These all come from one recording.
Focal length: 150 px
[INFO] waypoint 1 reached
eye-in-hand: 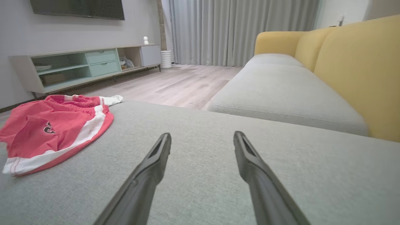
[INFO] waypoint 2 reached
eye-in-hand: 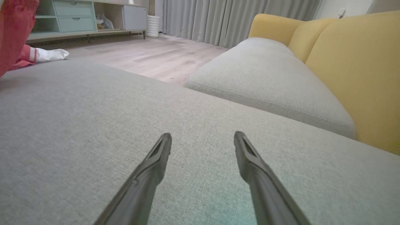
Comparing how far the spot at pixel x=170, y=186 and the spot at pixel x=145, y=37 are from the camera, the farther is the spot at pixel x=145, y=37.
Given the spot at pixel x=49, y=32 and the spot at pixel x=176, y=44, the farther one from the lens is the spot at pixel x=176, y=44.
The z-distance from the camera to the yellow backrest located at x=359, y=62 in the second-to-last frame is 25.0 inches.
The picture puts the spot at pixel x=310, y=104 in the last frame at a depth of 17.2 inches.
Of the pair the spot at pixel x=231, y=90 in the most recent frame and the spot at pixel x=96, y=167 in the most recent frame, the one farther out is the spot at pixel x=231, y=90 in the most recent frame.
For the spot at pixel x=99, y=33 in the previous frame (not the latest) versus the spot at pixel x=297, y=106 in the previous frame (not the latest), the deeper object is the spot at pixel x=99, y=33 in the previous frame (not the latest).
